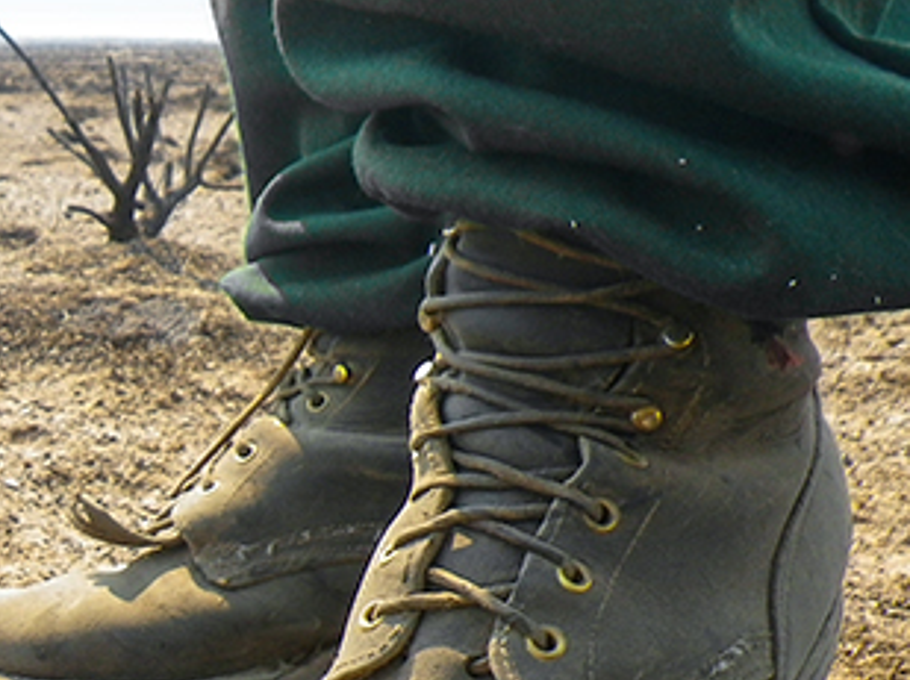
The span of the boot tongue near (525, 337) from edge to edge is 0.076 meters.
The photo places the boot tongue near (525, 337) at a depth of 0.738 meters.
